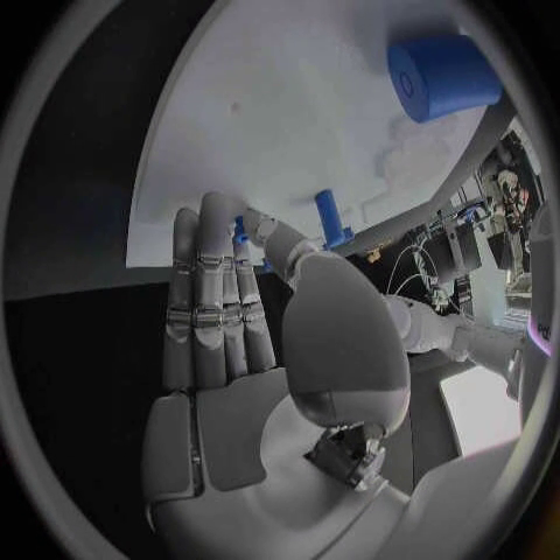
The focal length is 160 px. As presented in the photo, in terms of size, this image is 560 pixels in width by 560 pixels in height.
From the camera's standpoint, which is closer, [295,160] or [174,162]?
[174,162]

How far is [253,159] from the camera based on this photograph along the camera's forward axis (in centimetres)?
7.6

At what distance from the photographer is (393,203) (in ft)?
0.658

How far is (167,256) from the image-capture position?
15.5 centimetres

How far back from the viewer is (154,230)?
9.9 cm

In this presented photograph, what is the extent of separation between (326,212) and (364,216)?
0.156 metres

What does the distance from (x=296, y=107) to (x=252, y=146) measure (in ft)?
0.088

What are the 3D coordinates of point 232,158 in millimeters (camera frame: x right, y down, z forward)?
(-22, -51, 71)

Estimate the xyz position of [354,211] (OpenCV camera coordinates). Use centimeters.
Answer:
(11.1, -7.7, 19.8)

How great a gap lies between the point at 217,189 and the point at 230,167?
0.059ft

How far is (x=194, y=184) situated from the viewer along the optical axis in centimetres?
7.7

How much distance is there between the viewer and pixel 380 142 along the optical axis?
0.082m

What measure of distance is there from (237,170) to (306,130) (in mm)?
42

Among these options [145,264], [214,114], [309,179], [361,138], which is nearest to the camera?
[214,114]

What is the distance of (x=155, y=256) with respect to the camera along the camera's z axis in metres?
0.142

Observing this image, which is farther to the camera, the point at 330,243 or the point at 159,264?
the point at 159,264

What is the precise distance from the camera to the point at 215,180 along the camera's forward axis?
81 millimetres

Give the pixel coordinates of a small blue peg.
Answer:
(240,228)
